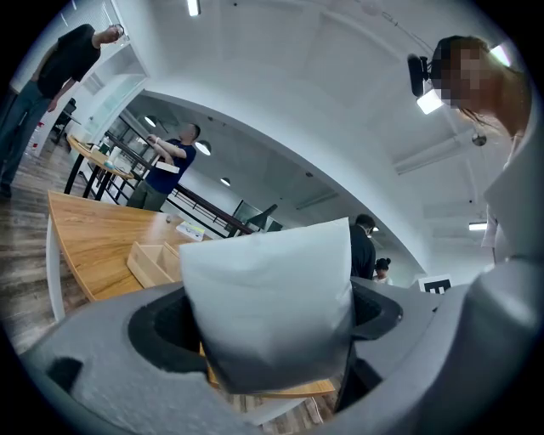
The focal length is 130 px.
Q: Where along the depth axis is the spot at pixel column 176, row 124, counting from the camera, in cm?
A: 383.9 cm
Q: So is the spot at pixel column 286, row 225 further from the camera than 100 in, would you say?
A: yes
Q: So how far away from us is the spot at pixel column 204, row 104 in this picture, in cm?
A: 142.2 cm
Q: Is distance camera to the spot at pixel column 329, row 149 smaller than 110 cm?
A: no
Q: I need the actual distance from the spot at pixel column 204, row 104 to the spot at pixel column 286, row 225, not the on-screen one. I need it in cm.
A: 578.5 cm
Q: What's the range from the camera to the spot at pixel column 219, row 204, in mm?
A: 5970 mm
